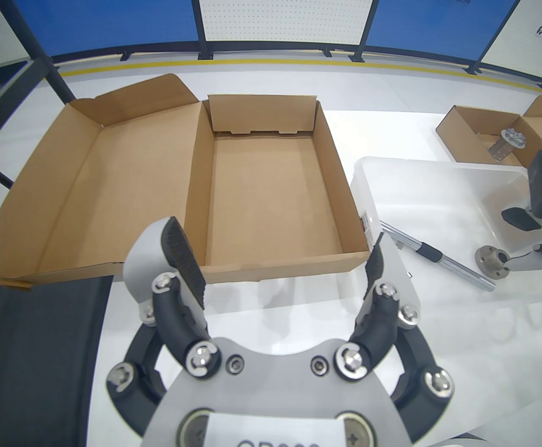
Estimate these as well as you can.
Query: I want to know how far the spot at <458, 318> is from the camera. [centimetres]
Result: 26.8 centimetres
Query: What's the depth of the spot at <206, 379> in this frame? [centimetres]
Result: 6.0 centimetres
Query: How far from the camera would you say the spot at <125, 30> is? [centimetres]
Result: 119.3 centimetres
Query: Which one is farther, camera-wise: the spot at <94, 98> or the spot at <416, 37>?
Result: the spot at <416, 37>
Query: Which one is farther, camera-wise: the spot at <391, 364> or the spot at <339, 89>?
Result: the spot at <339, 89>
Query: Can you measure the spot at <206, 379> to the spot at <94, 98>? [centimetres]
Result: 46.3 centimetres
